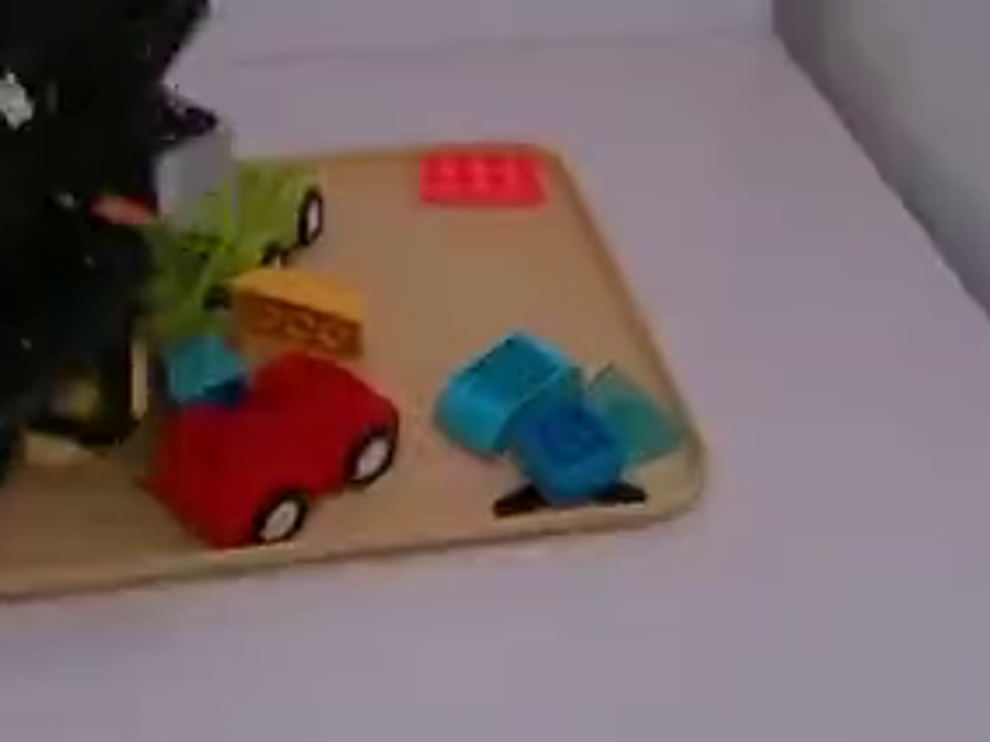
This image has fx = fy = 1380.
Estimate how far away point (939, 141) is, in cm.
73.3
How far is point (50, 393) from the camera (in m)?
0.423
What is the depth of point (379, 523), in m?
0.534
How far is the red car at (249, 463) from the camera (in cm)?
55.0
